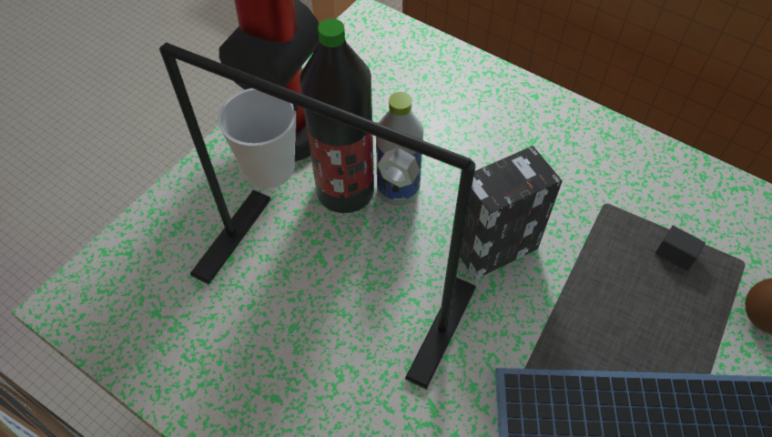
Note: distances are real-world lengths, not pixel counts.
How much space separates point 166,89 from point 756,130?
5.142ft

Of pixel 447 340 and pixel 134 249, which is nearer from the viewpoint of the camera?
pixel 447 340

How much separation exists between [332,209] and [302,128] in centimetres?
14.3

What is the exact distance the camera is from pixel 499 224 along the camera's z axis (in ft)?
2.763

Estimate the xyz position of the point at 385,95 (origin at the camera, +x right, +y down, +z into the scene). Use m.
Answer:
(-0.001, -0.206, 1.137)

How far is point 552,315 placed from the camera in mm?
913

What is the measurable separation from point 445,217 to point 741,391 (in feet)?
1.450

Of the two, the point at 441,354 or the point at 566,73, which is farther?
the point at 566,73

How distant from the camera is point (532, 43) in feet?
4.342

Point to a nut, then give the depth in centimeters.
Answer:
[399,167], 62.4 centimeters

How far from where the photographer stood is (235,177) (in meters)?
1.043

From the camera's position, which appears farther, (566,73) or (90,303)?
(566,73)

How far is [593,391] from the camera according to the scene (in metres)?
0.838

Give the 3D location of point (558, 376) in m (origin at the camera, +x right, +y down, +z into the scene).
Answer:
(0.215, 0.197, 0.849)

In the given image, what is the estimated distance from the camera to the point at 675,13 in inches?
43.36

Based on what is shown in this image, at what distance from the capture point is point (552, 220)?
998mm

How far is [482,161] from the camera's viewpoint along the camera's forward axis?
1059 millimetres

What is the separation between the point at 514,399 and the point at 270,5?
569mm

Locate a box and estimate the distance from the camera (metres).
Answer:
(508, 210), 0.825 metres
